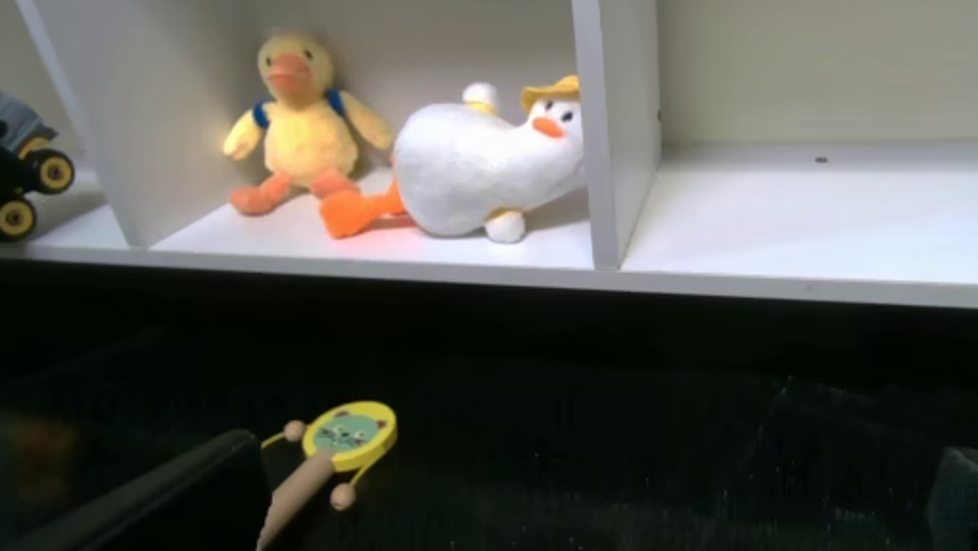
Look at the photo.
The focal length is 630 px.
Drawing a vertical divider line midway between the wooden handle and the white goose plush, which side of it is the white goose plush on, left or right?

Right

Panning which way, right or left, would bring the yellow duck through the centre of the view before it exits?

Left

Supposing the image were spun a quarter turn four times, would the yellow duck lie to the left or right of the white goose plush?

Left

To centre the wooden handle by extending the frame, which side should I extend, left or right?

Left

